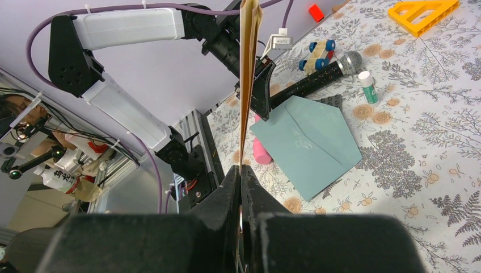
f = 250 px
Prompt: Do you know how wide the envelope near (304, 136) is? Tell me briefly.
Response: My estimate is 15.9 centimeters.

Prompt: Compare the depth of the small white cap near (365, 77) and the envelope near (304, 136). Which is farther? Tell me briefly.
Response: That's the envelope.

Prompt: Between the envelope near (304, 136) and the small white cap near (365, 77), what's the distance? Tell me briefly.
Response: The distance is about 15.6 centimeters.

